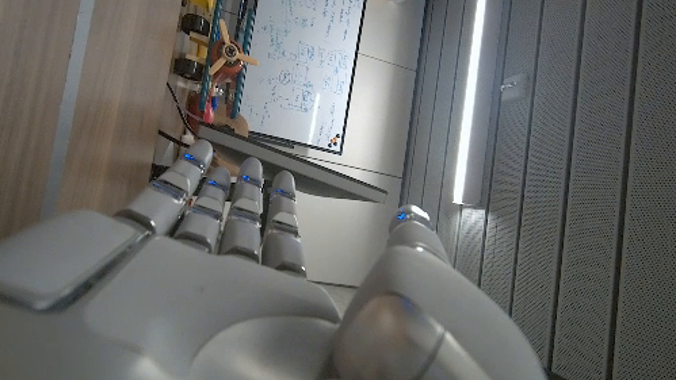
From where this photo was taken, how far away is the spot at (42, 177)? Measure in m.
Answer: It's 0.178 m away.
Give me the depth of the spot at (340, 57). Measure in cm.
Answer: Close to 218.2 cm.
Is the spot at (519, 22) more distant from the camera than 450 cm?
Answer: no
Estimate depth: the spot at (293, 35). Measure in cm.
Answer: The depth is 205.0 cm.
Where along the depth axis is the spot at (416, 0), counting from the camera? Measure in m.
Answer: It's 2.588 m away.
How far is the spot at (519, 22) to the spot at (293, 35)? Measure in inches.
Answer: approx 52.9 in
